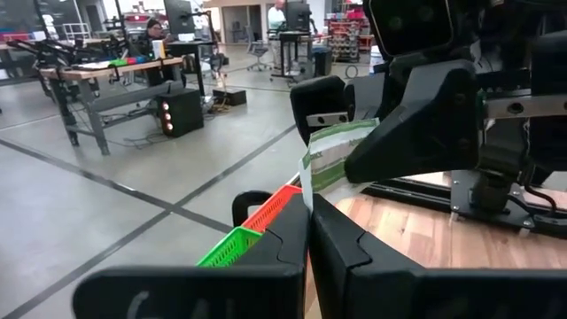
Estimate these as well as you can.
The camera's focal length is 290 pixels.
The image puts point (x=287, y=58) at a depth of 5.7 m.
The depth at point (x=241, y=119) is 3.9 m.
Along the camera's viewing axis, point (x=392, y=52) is 0.2 m out.
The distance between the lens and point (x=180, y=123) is 3.3 m.
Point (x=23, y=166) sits 2.8 m from the camera.
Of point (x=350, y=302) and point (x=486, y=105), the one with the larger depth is point (x=486, y=105).
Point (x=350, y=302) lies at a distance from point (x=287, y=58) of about 6.0 m.
